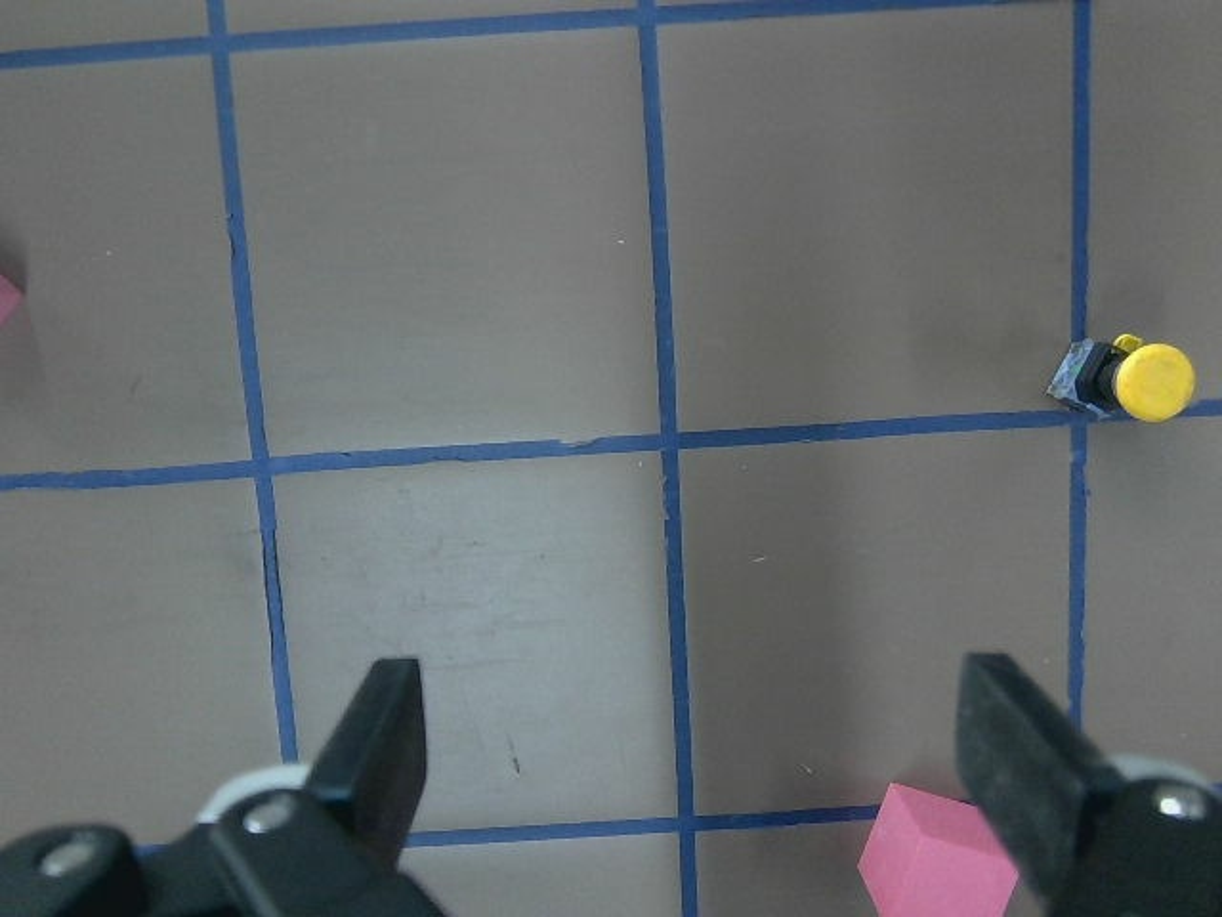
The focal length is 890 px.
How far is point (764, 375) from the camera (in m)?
0.518
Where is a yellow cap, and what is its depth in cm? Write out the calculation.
Location: (1156, 377)
Edges: (1154, 344), (1154, 421)
Apparent span = 421 - 344 = 77 px
Physical span ≈ 3.8 cm
Depth = focal length × physical span / apparent span = 890 × 3.8 / 77 = 43.9 cm
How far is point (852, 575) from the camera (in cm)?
53.2
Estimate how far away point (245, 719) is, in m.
0.542
